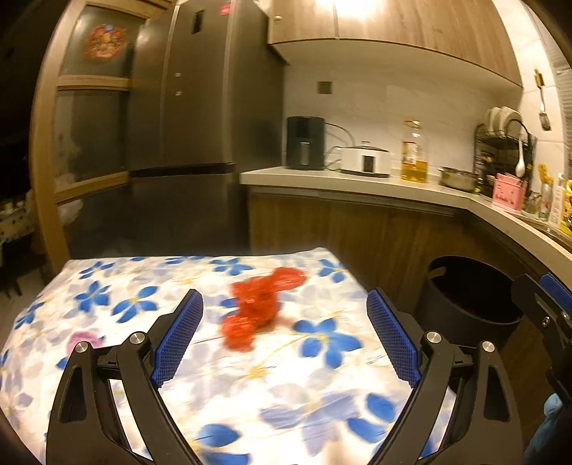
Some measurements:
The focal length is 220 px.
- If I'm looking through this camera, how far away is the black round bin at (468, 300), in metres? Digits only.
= 0.351
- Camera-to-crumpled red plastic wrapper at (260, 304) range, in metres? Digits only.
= 0.270
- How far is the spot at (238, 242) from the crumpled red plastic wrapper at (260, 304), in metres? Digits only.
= 0.743
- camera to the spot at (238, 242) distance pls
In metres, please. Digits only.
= 0.989
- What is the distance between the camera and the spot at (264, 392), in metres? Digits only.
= 0.198
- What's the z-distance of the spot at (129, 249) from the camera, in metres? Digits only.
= 1.203
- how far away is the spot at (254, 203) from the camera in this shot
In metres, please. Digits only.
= 0.974
